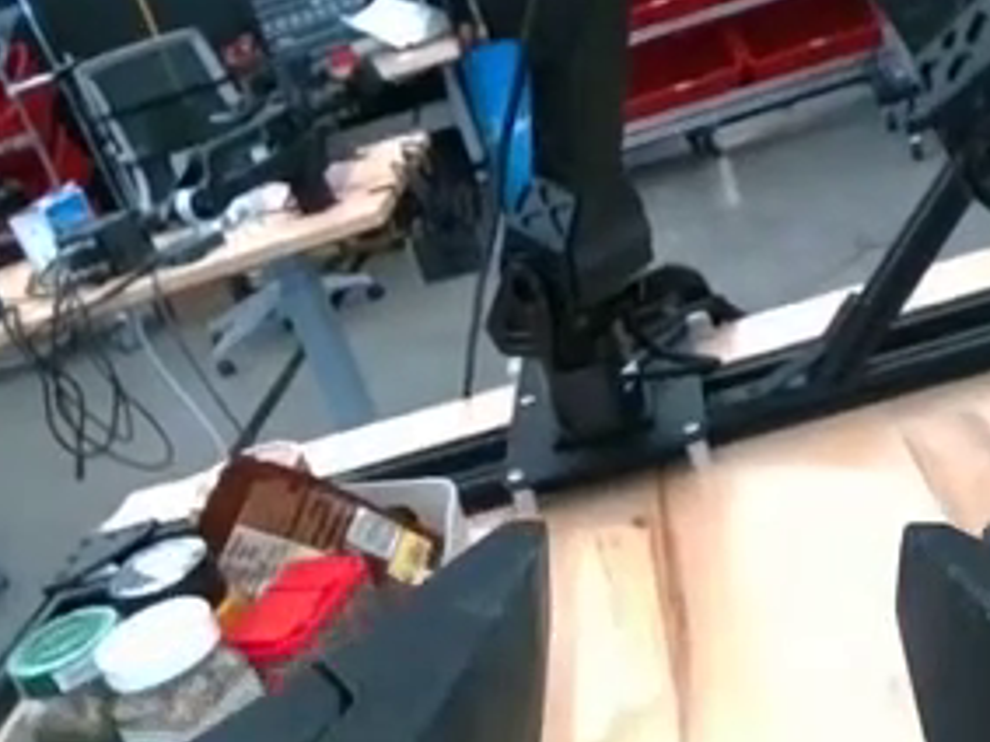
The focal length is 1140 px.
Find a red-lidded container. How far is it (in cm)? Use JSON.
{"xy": [306, 614], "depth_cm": 47.6}
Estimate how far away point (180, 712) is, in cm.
43.2
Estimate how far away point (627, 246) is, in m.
0.639
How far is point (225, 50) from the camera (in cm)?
444.2
